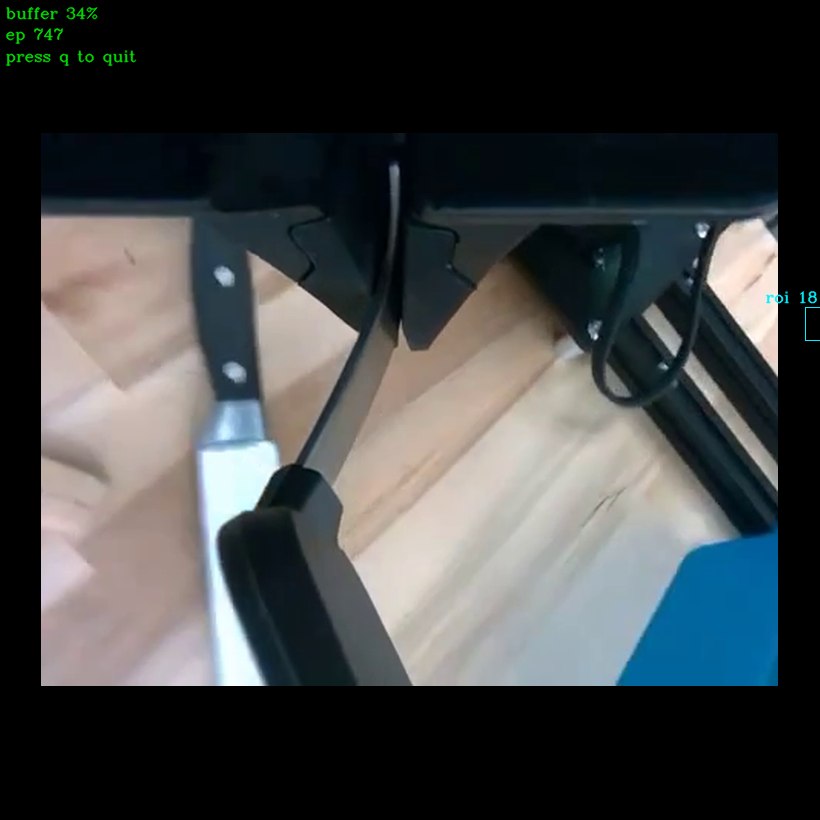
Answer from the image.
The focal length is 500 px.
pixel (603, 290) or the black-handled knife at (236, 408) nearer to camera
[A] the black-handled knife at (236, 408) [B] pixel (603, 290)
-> [A]
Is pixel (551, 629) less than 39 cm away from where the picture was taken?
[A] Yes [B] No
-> [A]
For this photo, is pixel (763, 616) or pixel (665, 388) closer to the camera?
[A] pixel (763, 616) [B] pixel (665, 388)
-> [A]
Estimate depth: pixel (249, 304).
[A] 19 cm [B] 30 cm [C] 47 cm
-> [A]
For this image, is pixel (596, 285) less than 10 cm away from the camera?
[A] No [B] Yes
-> [A]
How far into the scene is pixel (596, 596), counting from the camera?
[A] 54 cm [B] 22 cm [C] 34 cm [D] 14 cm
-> [B]
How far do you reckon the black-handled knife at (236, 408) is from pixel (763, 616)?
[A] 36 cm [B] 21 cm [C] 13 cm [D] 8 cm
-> [B]
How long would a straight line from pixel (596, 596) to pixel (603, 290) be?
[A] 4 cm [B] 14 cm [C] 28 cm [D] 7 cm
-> [B]
